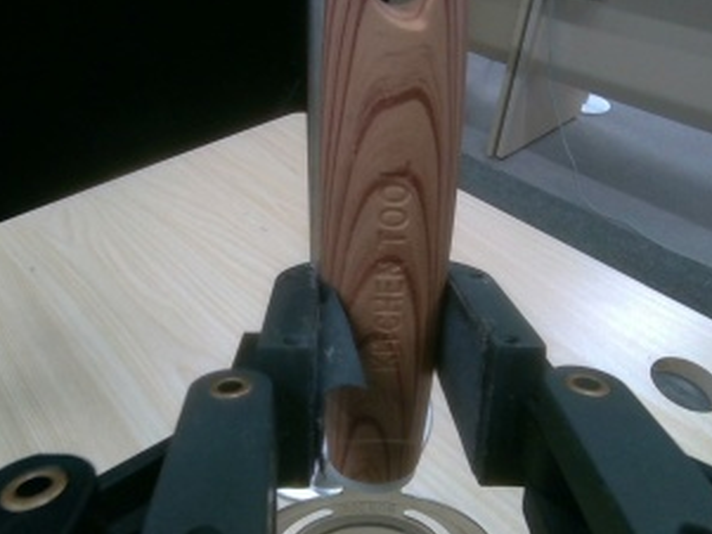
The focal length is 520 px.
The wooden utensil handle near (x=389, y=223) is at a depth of 9 centimeters.
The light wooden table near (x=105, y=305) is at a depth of 42 centimeters.
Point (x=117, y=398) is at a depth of 36 centimeters.
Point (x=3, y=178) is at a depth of 105 centimeters.
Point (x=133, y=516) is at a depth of 6 centimeters.
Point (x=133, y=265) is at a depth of 46 centimeters.
